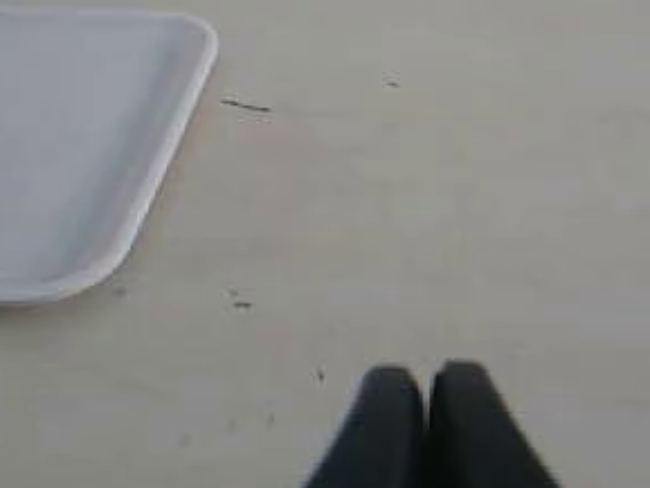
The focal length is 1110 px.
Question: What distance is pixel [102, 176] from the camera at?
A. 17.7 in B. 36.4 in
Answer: A.

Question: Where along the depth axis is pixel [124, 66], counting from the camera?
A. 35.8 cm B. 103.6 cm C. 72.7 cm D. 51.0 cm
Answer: D.

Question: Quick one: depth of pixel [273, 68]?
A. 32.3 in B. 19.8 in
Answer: B.

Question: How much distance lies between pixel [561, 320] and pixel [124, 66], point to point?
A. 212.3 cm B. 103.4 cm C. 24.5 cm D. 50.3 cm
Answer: C.

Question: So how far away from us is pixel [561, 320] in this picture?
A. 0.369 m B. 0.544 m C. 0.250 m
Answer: A.

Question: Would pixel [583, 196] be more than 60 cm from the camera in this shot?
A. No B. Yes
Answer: A.

